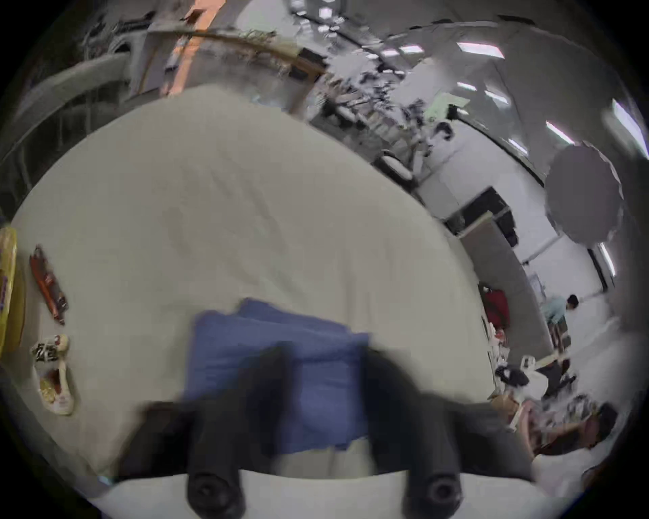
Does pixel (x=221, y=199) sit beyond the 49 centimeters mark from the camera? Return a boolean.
false
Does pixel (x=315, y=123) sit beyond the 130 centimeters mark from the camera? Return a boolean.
true
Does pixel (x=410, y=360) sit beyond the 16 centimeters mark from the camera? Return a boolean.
true
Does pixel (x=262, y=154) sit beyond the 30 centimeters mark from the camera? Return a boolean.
true
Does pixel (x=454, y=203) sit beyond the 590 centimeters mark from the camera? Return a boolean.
false
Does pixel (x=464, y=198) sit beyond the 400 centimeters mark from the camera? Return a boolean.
false
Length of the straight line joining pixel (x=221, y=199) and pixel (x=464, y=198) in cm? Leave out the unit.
324
